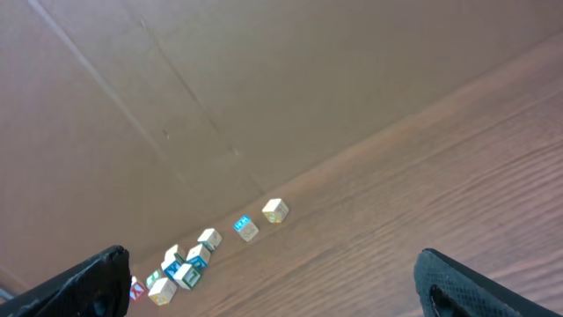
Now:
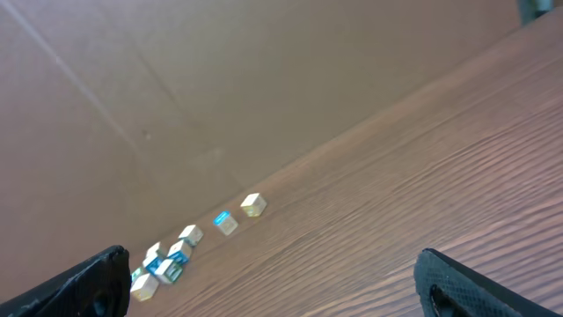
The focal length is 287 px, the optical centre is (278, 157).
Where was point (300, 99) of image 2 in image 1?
[326, 101]
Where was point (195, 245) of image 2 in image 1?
[214, 249]
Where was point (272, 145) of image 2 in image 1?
[294, 148]
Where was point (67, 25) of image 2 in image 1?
[92, 23]
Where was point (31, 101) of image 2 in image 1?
[56, 100]
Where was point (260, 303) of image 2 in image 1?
out of view
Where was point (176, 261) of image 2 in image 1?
[194, 266]
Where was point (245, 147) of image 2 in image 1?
[267, 150]
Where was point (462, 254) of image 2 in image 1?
[520, 284]
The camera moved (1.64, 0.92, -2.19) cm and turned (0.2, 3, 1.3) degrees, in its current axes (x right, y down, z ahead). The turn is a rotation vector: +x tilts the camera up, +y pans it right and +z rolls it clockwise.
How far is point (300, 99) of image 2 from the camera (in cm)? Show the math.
In image 1: (326, 101)
Lens distortion: small
Corrected for the turn = (326, 101) rotated by (-0.2, -3, -1.3) degrees = (309, 102)
Parallax in x = 309 - 300 = 9 px, too small to triangulate
Depth ≈ 59.6 cm
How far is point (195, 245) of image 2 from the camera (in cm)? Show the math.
In image 1: (214, 249)
Lens distortion: small
Corrected for the turn = (214, 249) rotated by (-0.2, -3, -1.3) degrees = (200, 253)
Parallax in y = 253 - 245 = 8 px, too small to triangulate
Depth ≈ 57.4 cm
